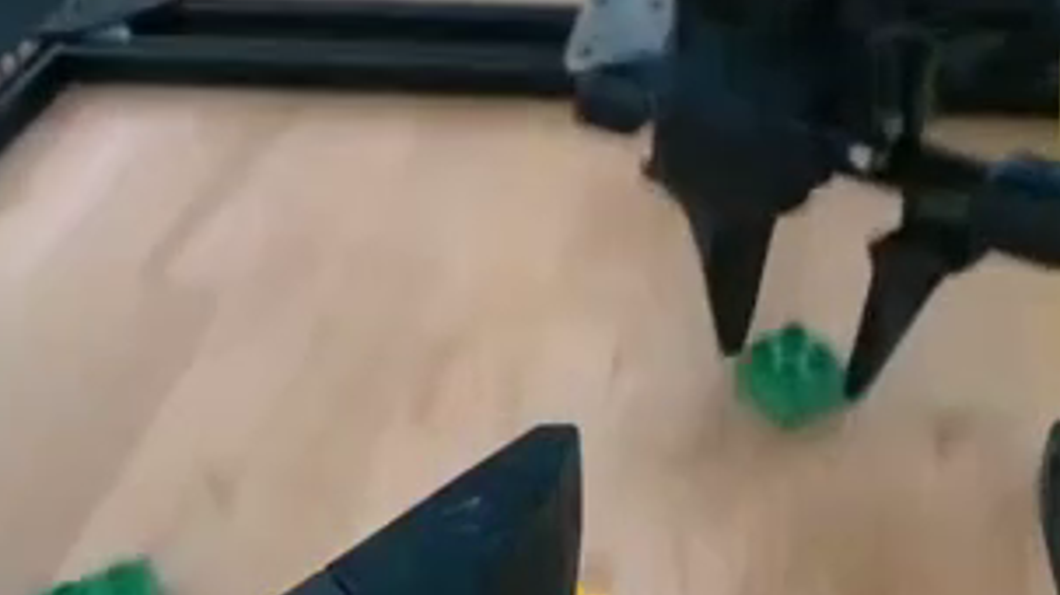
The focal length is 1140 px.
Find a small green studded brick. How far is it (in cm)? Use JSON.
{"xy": [785, 372], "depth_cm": 42.6}
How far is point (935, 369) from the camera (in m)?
0.45
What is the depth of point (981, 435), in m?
0.43
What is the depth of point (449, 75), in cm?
59.8
